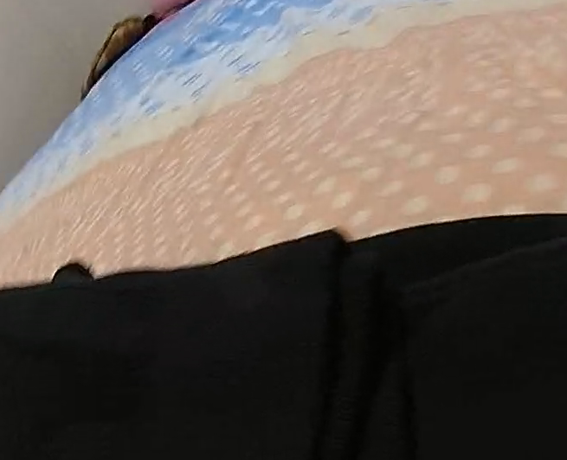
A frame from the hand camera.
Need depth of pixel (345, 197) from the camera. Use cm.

23.1 centimeters

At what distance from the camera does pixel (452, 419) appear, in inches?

5.0 inches

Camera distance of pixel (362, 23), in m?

0.453 meters

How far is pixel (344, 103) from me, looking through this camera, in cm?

33.0 centimeters

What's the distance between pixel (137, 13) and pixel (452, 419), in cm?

231.8 centimeters

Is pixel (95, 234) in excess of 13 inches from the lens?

Yep

